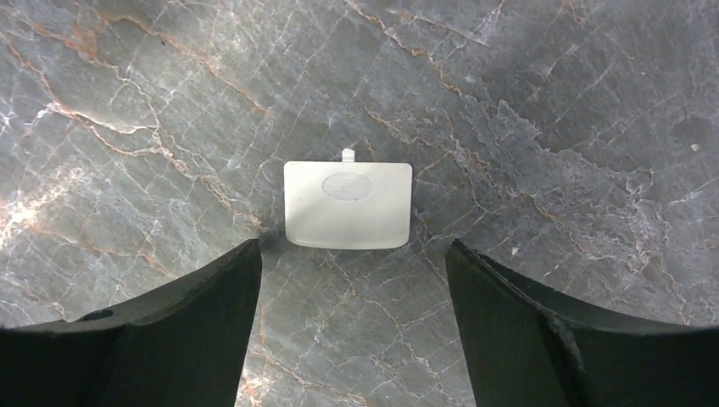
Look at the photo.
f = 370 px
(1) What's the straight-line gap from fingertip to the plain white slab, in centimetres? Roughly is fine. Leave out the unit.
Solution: 2
